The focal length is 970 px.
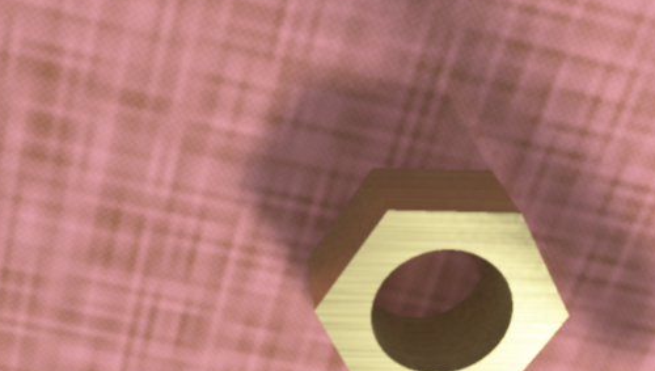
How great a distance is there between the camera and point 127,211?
9.0 cm

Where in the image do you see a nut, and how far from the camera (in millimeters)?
(456,337), 93 millimeters

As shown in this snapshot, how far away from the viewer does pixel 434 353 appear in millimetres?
91

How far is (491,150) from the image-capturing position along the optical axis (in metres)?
0.091

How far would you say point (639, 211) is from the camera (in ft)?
0.312

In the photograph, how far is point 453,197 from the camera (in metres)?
0.085

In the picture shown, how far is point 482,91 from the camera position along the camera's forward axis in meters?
0.089

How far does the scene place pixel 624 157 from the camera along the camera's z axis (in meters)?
0.093

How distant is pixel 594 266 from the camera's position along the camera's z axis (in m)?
0.097
